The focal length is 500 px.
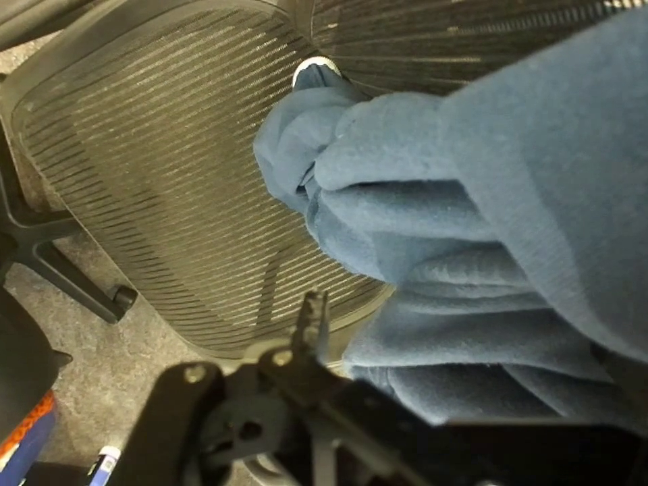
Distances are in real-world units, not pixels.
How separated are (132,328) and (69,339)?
0.199 meters

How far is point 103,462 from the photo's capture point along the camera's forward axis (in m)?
1.684

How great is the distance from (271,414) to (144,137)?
57.3 centimetres

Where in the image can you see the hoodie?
(524, 208)

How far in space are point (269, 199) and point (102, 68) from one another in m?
0.234

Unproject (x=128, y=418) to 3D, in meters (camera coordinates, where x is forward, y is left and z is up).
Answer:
(1.640, 0.620, -0.561)

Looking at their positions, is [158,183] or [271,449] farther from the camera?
[158,183]

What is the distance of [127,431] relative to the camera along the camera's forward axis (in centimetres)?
167.8

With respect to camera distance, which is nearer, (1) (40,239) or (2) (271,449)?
(2) (271,449)

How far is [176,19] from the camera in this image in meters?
0.517

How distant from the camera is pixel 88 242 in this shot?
1255 mm

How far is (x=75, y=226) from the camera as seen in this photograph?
1.135 m

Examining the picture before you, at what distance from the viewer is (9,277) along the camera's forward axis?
4.402 ft

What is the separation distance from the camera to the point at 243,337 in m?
0.756

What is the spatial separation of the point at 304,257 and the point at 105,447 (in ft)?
4.664

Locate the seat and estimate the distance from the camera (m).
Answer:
(173, 182), 0.661 m

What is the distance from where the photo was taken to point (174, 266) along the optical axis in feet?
2.478

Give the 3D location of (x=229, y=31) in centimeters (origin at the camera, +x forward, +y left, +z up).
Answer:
(53.5, 9.9, 22.4)

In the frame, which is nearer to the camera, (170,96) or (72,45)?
(72,45)
